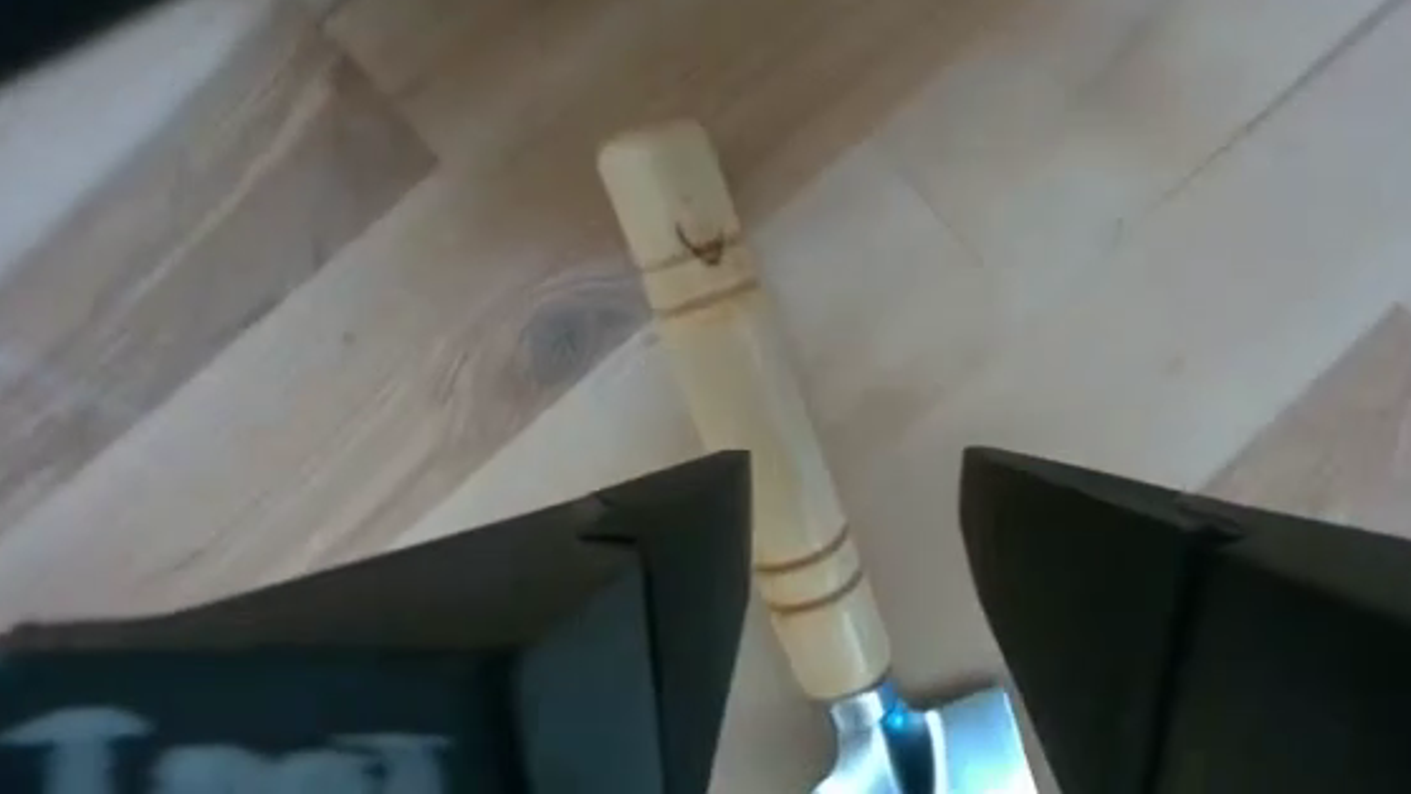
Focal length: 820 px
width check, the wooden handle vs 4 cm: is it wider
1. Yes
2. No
2
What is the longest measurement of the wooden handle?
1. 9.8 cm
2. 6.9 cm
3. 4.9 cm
1
